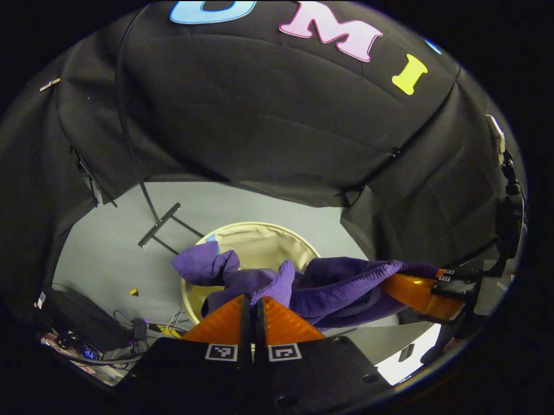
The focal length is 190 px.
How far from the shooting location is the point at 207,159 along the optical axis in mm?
727

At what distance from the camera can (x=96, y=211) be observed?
656 millimetres

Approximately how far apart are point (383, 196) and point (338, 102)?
671 mm

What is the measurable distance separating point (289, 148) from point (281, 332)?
27.85 inches

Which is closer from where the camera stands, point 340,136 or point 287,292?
point 287,292

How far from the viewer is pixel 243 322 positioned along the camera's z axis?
0.297 feet

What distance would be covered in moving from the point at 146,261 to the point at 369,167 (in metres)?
1.165

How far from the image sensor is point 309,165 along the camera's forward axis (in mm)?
784

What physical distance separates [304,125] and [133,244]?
3.112ft

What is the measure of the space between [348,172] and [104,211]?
130.4 cm

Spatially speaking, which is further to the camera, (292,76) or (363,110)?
(363,110)

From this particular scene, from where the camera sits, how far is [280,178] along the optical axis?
0.860m

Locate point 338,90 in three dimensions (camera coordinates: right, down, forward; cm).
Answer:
(21.4, -42.4, 46.0)

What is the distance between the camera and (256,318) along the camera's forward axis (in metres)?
0.104

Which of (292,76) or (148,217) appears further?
(148,217)

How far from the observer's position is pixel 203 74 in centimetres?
39.4

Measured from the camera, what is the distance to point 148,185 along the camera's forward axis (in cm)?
81.3

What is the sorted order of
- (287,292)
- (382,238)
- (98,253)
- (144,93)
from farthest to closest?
(382,238), (98,253), (144,93), (287,292)

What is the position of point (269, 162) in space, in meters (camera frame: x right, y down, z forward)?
(-0.027, -0.218, 0.762)

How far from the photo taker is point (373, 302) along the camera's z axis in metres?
0.149

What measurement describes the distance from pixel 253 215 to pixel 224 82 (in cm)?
69.9

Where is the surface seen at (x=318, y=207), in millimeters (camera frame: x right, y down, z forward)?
(245, -2, 1071)

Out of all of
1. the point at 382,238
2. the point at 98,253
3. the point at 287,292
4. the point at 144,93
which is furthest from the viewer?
the point at 382,238
